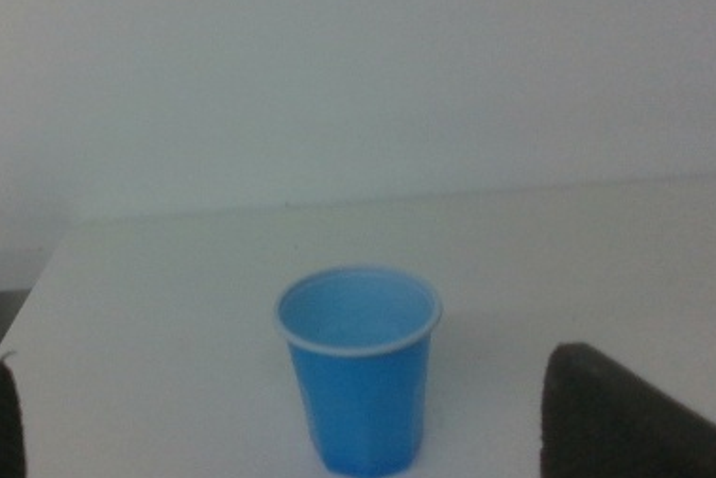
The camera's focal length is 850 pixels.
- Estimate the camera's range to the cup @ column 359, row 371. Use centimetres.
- 33.9 centimetres
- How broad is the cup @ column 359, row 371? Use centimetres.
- 5.4 centimetres
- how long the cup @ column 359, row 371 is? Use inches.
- 3.6 inches
